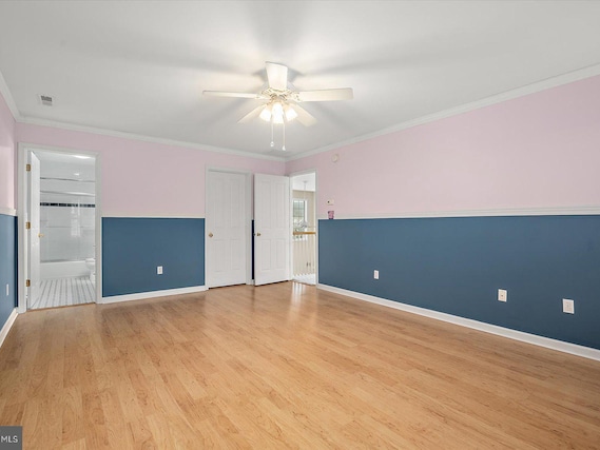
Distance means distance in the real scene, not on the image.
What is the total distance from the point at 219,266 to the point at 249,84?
333 centimetres

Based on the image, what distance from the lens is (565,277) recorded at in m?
2.79

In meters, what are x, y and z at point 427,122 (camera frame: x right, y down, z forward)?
(1.56, -1.26, 3.79)

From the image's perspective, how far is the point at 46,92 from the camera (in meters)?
2.93

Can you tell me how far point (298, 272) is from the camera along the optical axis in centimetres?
694

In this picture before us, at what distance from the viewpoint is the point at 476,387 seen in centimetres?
214

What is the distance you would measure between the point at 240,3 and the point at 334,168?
3380 mm

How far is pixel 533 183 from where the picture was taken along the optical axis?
2979mm

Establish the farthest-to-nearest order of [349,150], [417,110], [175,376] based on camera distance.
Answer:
[349,150] > [417,110] > [175,376]

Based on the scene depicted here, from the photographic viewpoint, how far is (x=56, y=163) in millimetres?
6357

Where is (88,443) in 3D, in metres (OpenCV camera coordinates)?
(-1.09, 1.12, 1.50)

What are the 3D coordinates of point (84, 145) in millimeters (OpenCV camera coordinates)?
(-2968, -1090, 4029)

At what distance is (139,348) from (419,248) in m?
3.28

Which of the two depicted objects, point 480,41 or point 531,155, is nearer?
point 480,41

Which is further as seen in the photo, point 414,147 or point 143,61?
point 414,147

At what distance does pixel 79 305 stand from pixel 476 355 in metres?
4.78

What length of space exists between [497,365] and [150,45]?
144 inches

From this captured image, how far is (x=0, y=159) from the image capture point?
2.83 meters

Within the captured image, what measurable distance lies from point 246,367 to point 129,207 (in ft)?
10.5

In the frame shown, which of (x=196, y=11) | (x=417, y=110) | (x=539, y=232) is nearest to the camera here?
(x=196, y=11)

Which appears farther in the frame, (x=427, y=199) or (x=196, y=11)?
(x=427, y=199)

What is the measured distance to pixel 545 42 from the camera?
7.52 feet

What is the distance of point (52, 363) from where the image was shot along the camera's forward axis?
2354 mm
